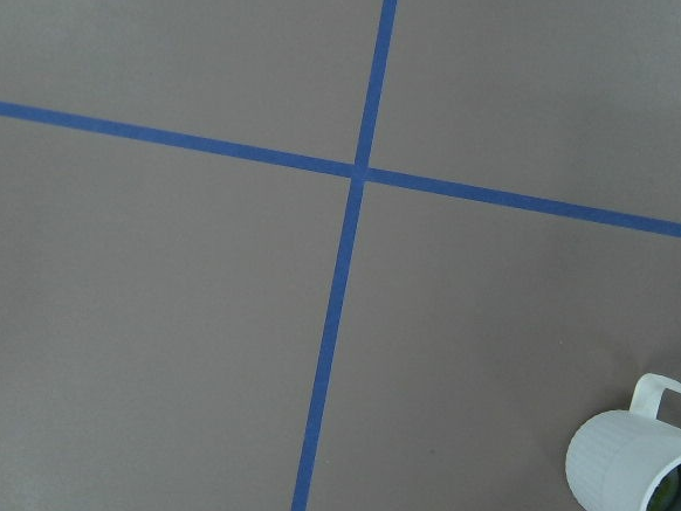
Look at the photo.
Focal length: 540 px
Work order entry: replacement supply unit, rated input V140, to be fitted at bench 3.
<question>Find the distance between the spot seen at <665, 499> and the camera.</question>
<answer>approximately 13.9 inches</answer>
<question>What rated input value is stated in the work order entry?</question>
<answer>V140</answer>
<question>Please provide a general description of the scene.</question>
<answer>The photograph shows a plain grey surface crossed by two straight blue lines that intersect above the centre of the view. A white mug lies on its side in the lower right corner, partly outside the frame. The remainder of the surface is empty.</answer>
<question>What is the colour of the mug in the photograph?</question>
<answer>White</answer>
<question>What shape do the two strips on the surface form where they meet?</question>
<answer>A cross</answer>
<question>the depth at the spot at pixel <571, 365>?</question>
<answer>approximately 14.9 inches</answer>
<question>How far apart, point to point, are the spot at pixel <571, 365> and the spot seen at <665, 499>?</question>
<answer>approximately 3.9 inches</answer>
<question>Would the spot at pixel <495, 34> be more than 10 inches from the camera in this shot? (yes/no)</question>
<answer>yes</answer>
